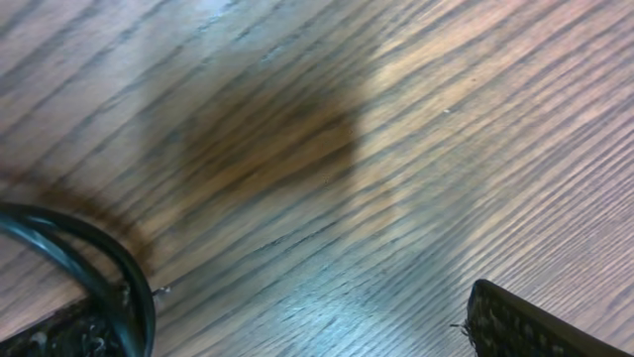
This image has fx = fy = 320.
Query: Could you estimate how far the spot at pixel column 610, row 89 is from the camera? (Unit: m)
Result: 0.13 meters or so.
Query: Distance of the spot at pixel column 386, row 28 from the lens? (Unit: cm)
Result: Close to 10 centimeters.
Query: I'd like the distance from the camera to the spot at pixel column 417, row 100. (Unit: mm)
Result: About 112 millimeters.
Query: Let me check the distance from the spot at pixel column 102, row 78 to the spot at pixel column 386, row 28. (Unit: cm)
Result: Straight line: 9 centimeters.
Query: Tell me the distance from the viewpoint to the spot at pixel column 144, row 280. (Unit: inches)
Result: I'd say 4 inches.
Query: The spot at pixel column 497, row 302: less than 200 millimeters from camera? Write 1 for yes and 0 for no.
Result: 1
